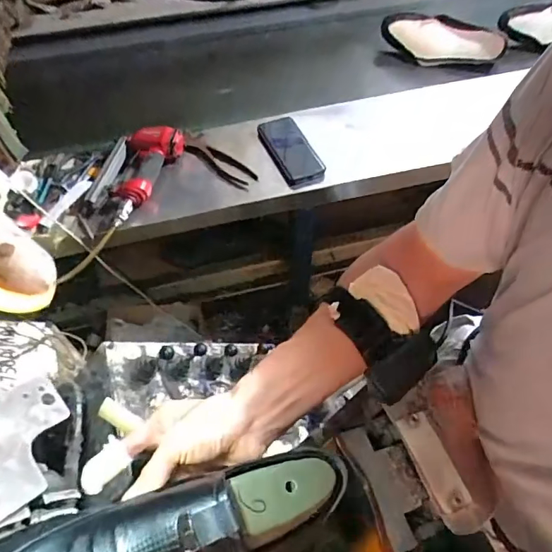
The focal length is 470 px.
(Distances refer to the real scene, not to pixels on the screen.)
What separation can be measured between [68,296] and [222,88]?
74.5 centimetres

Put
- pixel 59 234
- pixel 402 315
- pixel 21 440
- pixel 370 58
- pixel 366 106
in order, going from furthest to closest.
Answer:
pixel 370 58 → pixel 366 106 → pixel 59 234 → pixel 402 315 → pixel 21 440

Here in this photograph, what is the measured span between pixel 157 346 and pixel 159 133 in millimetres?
430

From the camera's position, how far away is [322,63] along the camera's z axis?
109.9cm

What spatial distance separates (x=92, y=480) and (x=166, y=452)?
0.091 m

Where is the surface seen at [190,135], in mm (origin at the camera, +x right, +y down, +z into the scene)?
(-177, -292, 973)

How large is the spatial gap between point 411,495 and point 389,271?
201 millimetres

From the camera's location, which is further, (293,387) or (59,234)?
(59,234)

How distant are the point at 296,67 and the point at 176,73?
10.94 inches

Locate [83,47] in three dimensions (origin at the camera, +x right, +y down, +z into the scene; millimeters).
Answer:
(-441, -524, 1072)

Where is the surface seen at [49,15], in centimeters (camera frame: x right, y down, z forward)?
(-55.5, -64.0, 114.6)

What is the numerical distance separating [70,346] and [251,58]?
0.786m

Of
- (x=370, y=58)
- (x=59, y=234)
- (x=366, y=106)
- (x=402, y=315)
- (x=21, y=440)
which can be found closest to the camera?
(x=21, y=440)

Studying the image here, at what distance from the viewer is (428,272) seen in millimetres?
460

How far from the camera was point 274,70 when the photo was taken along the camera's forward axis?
110.0 centimetres

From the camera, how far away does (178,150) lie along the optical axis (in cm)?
93.3

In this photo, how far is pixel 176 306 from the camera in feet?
4.260

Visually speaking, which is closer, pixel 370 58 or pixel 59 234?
pixel 59 234

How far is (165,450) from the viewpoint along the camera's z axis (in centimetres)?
39.8

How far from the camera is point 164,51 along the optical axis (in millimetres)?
1064

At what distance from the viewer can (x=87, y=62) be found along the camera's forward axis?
3.577 ft

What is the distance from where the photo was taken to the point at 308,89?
112.0 cm
